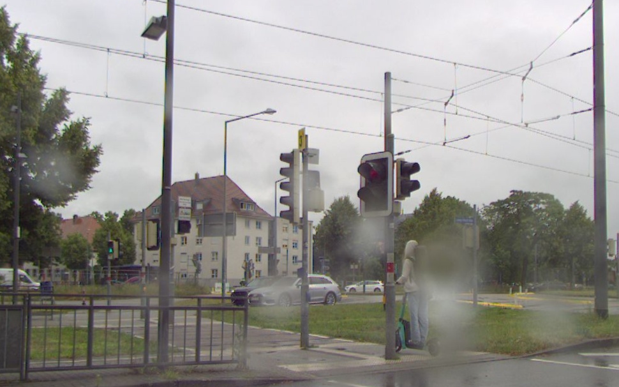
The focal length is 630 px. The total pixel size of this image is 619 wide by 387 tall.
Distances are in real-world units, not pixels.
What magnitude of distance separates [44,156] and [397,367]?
24462 mm

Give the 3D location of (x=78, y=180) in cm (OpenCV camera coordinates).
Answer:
(-1115, -59, 3007)

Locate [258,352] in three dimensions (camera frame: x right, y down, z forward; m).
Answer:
(-0.82, 2.48, 9.99)

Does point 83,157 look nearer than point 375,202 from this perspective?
No

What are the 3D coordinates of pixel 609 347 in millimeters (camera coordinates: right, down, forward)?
(5186, 2566, 10875)

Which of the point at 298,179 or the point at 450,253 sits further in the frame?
the point at 450,253

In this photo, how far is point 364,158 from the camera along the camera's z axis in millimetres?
10143

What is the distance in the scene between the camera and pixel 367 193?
33.3 feet

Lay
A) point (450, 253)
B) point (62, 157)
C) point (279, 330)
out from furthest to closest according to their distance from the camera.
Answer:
point (450, 253), point (62, 157), point (279, 330)

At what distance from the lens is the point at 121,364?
7.62m

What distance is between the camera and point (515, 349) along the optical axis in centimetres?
1045

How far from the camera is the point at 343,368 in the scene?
28.5 ft

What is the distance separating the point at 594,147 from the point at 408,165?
954cm

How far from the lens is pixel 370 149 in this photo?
10.1 meters

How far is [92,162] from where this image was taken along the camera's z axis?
98.8ft

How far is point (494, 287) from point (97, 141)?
6048 centimetres

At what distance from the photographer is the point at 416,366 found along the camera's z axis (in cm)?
1054

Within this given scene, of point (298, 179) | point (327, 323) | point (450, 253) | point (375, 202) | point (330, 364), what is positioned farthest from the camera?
point (450, 253)

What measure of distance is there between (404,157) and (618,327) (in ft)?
19.2

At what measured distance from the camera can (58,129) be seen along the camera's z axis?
29.1m

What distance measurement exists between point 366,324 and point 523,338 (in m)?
5.33

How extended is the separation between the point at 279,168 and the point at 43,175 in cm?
2287

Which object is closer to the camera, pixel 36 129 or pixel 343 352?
pixel 343 352
